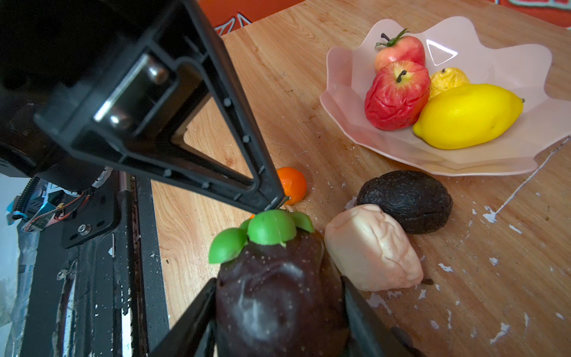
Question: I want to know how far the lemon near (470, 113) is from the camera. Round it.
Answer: 20 centimeters.

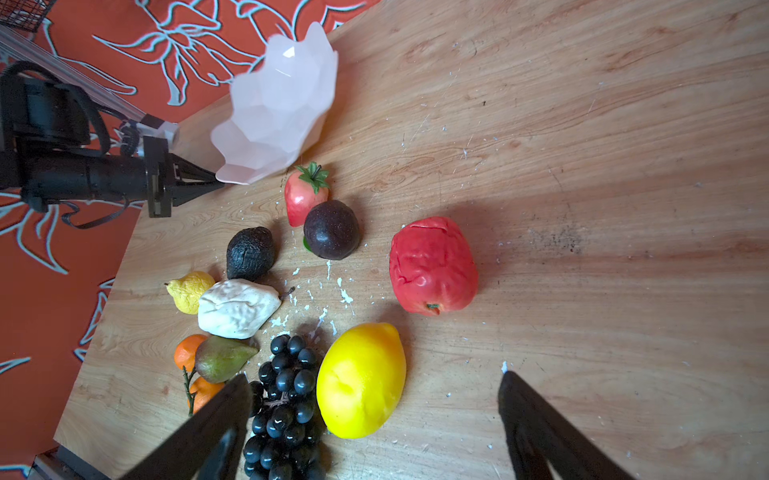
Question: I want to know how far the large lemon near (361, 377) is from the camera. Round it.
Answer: 20 centimeters.

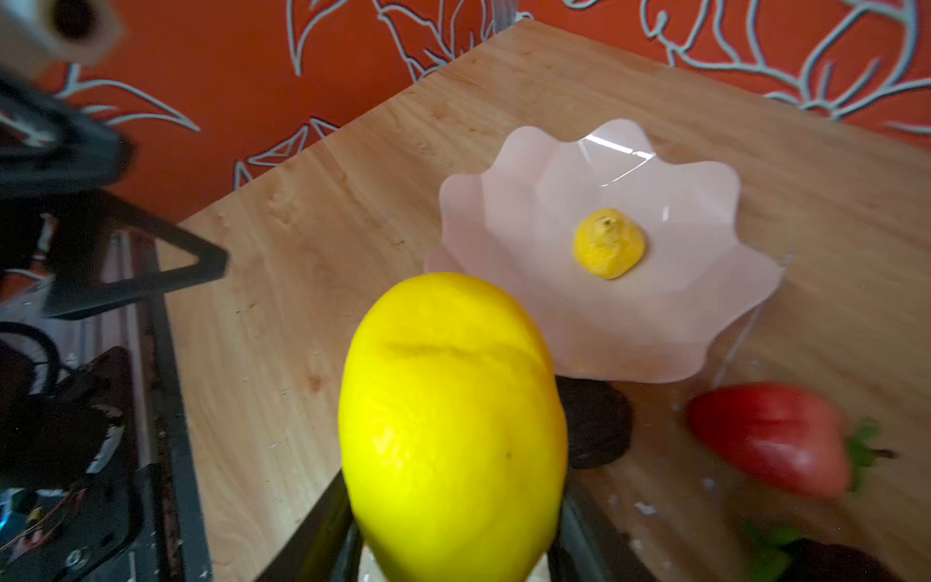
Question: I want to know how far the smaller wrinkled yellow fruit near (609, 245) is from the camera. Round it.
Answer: 27 centimeters.

